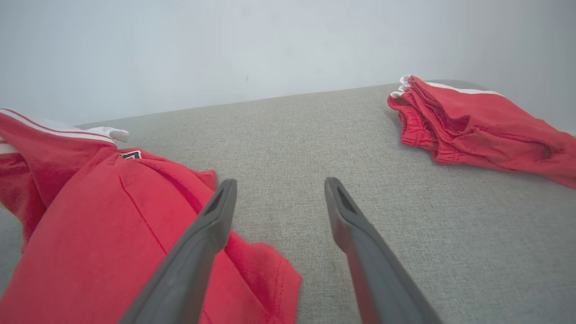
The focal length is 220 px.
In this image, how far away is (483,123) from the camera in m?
0.184

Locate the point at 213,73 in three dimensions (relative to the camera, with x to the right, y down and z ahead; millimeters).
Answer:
(-189, -266, 555)

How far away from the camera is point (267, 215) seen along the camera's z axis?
20.3 cm

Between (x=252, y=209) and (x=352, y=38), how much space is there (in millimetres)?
489

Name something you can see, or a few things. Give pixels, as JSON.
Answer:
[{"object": "garment", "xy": [90, 233]}]

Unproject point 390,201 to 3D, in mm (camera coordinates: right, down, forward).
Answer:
(93, 22, 197)

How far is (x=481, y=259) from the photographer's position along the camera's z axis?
0.504 ft

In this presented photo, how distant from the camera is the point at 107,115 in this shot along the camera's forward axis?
0.631m

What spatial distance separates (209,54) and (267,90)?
0.163 metres

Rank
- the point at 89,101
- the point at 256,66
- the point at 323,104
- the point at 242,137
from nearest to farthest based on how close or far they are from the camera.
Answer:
the point at 242,137 < the point at 323,104 < the point at 256,66 < the point at 89,101

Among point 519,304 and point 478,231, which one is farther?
point 478,231

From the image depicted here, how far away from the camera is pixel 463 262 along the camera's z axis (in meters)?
0.154

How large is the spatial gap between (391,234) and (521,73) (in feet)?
2.258

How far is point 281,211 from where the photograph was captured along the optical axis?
0.205m

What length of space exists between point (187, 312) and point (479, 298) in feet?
0.589

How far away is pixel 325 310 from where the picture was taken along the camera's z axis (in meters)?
0.147

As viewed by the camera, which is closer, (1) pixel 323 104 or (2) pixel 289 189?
(2) pixel 289 189

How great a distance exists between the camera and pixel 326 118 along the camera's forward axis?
320 mm
